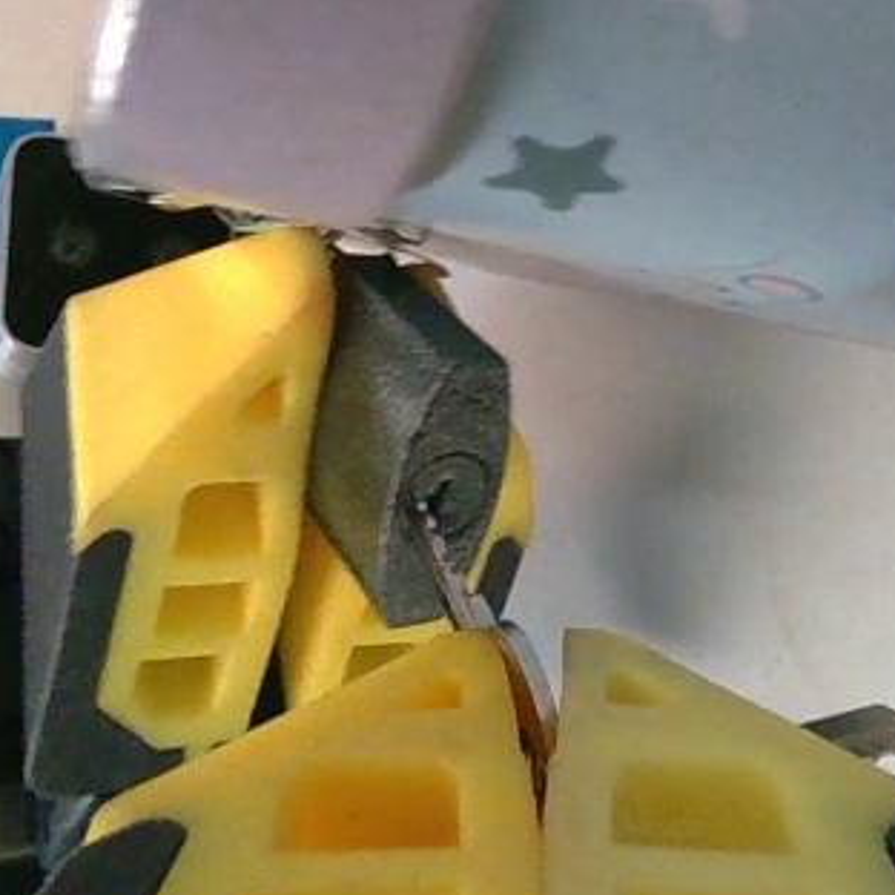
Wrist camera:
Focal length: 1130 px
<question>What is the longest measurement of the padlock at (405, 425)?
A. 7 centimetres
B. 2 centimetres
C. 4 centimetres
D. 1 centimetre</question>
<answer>C.</answer>
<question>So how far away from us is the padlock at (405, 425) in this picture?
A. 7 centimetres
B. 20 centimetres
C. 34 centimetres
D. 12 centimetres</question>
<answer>D.</answer>
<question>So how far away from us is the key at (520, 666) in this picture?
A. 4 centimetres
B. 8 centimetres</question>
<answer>B.</answer>
